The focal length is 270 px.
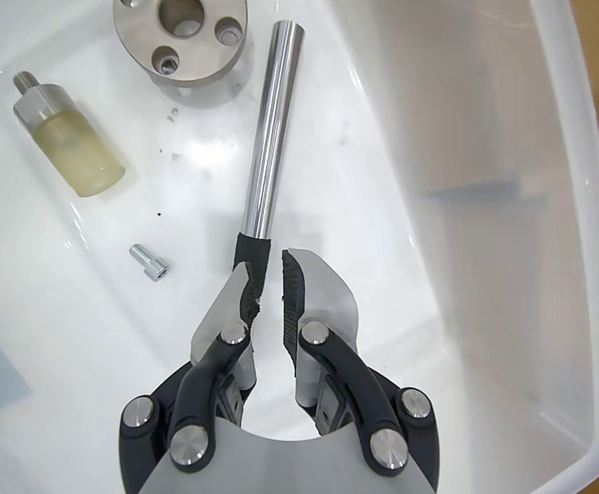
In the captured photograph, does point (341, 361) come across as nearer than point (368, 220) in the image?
Yes

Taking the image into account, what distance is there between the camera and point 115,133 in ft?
0.463

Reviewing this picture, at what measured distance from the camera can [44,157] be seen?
0.138 metres

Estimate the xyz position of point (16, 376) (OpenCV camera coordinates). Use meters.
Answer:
(-0.174, 0.079, 0.153)

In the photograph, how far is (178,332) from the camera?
0.537 feet

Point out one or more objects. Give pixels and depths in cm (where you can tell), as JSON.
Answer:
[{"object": "stubby plug", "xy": [67, 138], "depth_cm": 12.4}, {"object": "bright steel rod", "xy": [270, 127], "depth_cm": 13.8}, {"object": "small bolt", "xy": [148, 262], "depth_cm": 15.2}, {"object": "clear plastic tray", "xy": [589, 195]}, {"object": "drilled metal disc", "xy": [180, 26], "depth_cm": 12.8}]

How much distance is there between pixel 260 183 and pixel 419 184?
100 millimetres

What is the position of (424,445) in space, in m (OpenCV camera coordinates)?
(0.029, 0.047, 0.060)

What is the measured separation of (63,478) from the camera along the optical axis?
0.169 m

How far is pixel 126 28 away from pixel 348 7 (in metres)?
0.112

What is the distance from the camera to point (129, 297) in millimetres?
156

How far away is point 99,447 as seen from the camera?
0.169m

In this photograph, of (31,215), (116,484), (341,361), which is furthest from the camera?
(116,484)

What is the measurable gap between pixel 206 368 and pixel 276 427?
0.480 ft

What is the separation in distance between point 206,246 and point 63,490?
0.680 feet

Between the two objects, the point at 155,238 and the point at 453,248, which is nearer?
the point at 155,238

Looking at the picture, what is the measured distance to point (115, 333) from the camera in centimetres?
15.8

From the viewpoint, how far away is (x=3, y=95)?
0.423 ft
